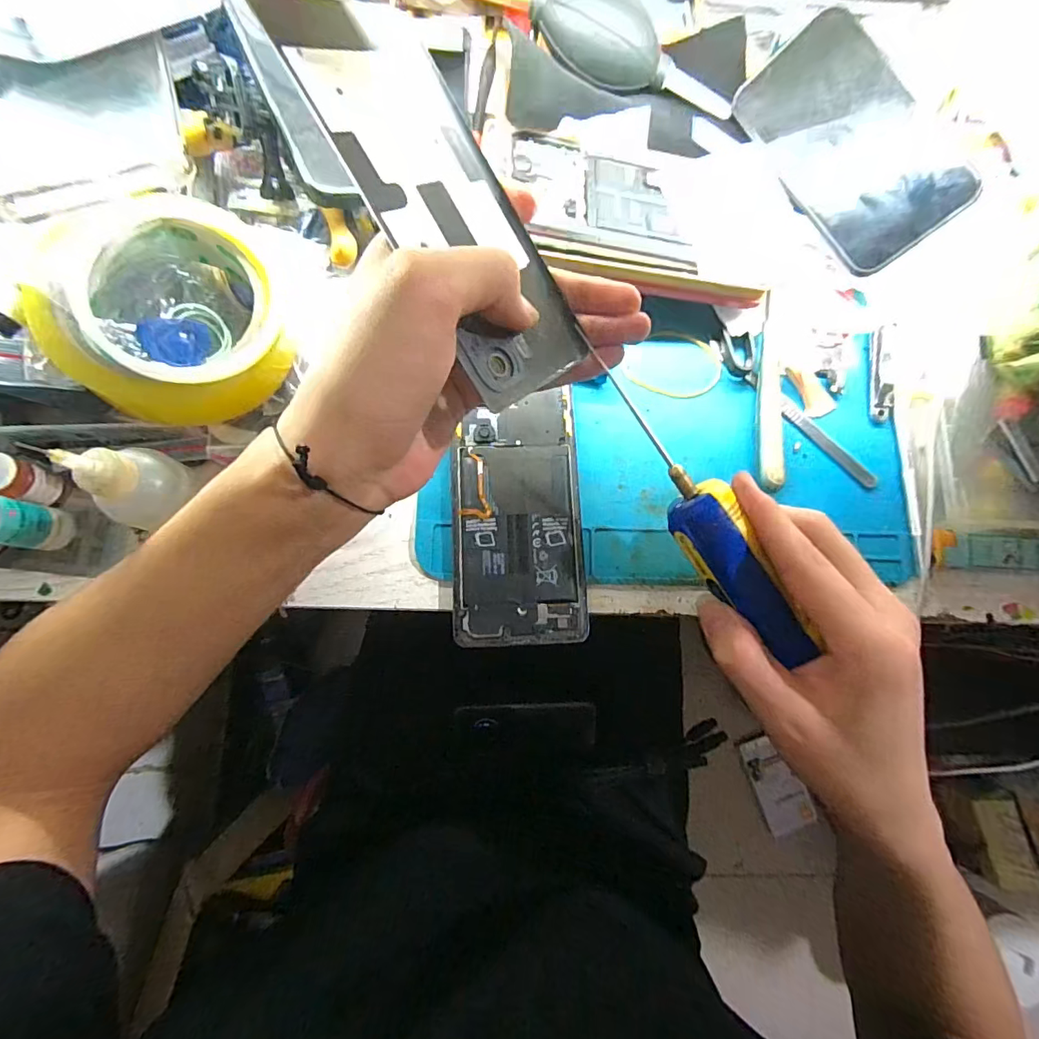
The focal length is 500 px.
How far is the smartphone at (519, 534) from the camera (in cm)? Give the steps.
Opposite edges: (512, 406), (524, 646)
Actual span parallel to the image plane: about 13.7 cm
Span in pixels = sqrt((524 - 512)^2 + (646 - 406)^2) = 240 px
Depth = focal length * actual span / span in pixels = 500 * 13.7 / 240 = 28.5 cm
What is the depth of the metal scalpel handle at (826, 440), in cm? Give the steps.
Opposite edges: (781, 402), (875, 489)
Actual span parallel to the image plane: about 8.0 cm
Span in pixels = sqrt((875 - 781)^2 + (489 - 402)^2) = 128 px
Depth = focal length * actual span / span in pixels = 500 * 8.0 / 128 = 31.2 cm
